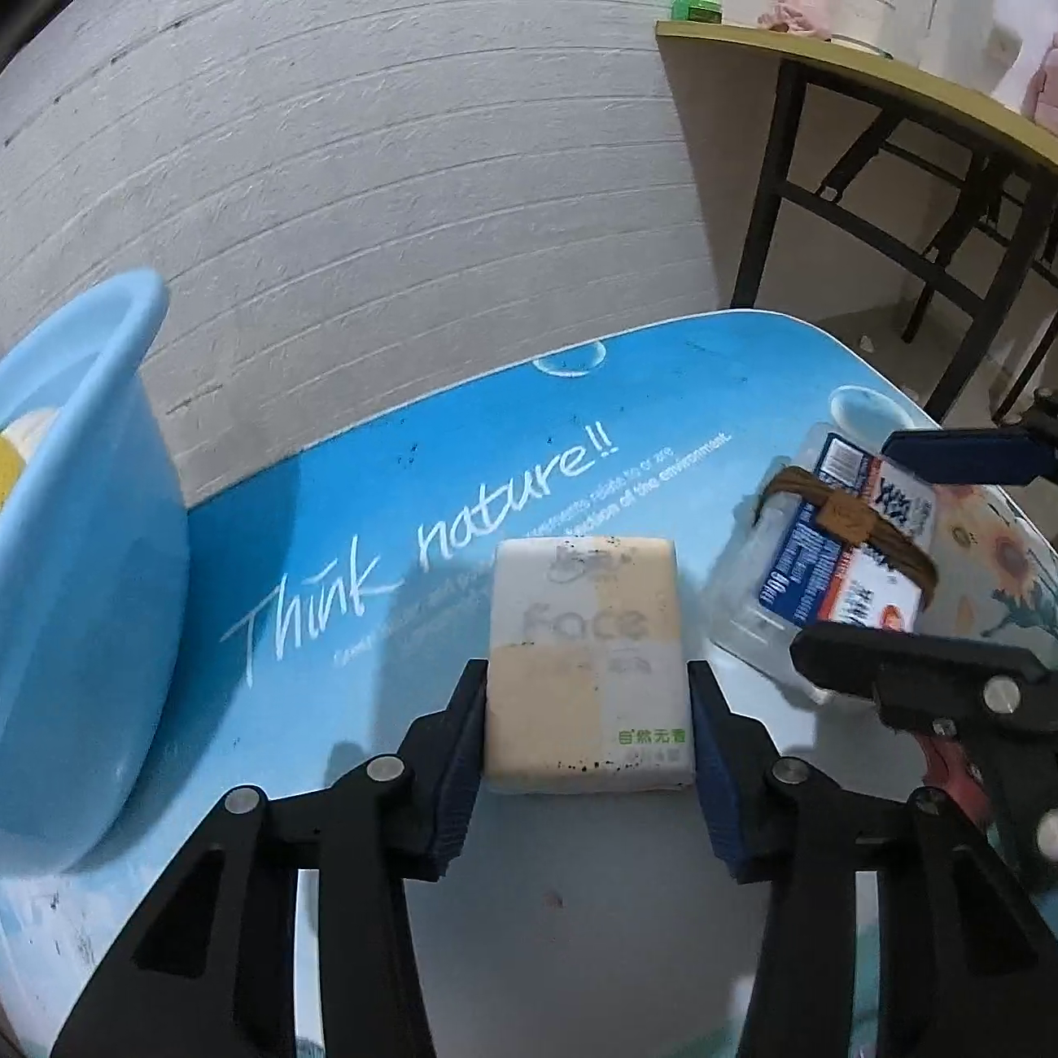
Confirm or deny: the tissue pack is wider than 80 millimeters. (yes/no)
no
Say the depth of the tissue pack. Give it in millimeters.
That's 109 millimeters.
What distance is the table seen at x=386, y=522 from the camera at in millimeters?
The depth is 154 millimeters.
